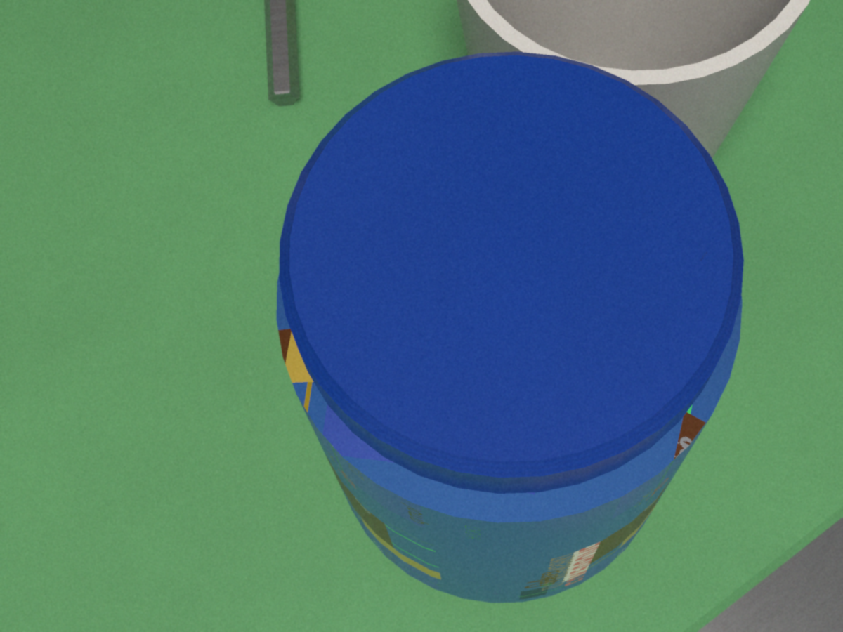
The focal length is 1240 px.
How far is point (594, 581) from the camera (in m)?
0.30
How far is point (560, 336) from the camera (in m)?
0.19
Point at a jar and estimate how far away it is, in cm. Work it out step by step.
Location: (508, 315)
Edges: (293, 188), (697, 438)
Apparent size = sqrt((697 - 293)**2 + (438 - 188)**2) = 475 px
True size ~ 7.8 cm
Depth = focal length * true size / apparent size = 1240 * 7.8 / 475 = 20.4 cm
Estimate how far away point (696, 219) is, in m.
0.20
